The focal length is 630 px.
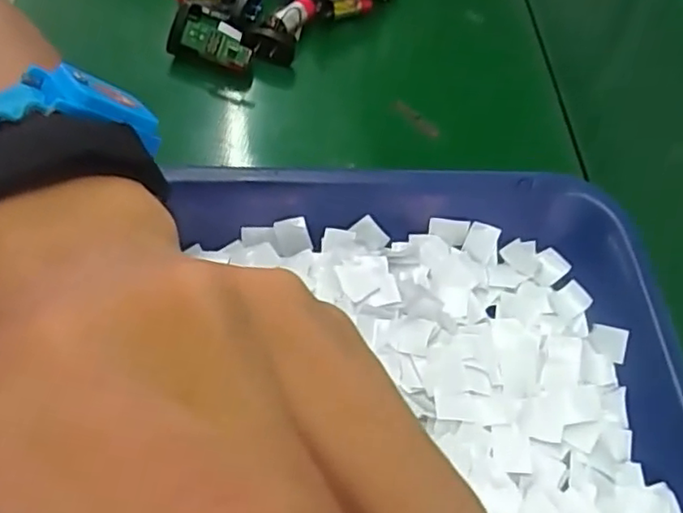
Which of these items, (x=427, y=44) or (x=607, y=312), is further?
(x=427, y=44)

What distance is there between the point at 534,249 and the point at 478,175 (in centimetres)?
5.0

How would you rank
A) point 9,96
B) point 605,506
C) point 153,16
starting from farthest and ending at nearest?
point 153,16 > point 605,506 > point 9,96

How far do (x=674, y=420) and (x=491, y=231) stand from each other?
11.5cm

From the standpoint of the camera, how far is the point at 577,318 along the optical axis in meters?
0.300

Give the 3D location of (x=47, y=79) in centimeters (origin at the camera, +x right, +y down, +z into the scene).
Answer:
(-9.2, -5.6, 19.8)

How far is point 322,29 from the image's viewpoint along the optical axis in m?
0.402

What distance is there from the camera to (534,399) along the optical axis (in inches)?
10.50

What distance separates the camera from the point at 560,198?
0.307 m

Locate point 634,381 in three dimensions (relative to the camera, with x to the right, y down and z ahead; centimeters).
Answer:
(12.8, 5.4, 27.1)

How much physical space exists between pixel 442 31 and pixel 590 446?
439mm

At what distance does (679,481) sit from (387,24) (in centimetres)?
46.6

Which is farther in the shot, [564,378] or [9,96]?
[564,378]

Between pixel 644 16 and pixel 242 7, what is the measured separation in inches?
39.17

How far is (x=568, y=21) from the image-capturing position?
1125 millimetres

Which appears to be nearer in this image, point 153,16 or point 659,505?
point 659,505

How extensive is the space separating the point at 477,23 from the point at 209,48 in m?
0.311

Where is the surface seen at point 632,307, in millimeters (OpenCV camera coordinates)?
(132, 23, 280)

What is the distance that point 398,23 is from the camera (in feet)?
1.901

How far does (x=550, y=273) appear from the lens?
1.022ft

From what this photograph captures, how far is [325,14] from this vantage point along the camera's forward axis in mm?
397

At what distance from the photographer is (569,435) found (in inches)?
10.14

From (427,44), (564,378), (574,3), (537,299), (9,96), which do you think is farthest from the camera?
(574,3)
